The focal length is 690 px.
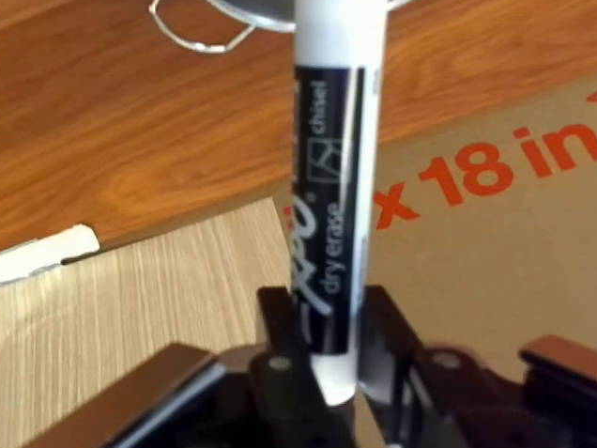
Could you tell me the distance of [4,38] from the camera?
0.260 m

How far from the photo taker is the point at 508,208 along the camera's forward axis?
1.151ft

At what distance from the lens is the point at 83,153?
322 mm

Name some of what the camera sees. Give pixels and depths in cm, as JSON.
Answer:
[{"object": "marker", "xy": [332, 167], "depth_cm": 14.5}]

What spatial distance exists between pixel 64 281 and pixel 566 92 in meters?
0.287

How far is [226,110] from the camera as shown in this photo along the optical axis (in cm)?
32.2

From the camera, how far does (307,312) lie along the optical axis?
0.520ft

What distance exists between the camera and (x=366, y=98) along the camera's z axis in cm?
14.1

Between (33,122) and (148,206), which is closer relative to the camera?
(33,122)

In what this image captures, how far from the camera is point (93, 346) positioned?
1.201 feet

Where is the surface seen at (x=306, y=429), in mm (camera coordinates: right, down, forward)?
(1, 31, 103)

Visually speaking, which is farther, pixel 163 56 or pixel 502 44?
pixel 502 44

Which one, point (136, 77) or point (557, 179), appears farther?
point (557, 179)

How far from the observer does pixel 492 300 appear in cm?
33.4

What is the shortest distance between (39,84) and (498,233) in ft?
0.733

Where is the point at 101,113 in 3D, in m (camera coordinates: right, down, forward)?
(-0.088, -0.050, 0.304)

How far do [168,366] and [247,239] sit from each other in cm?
25.1
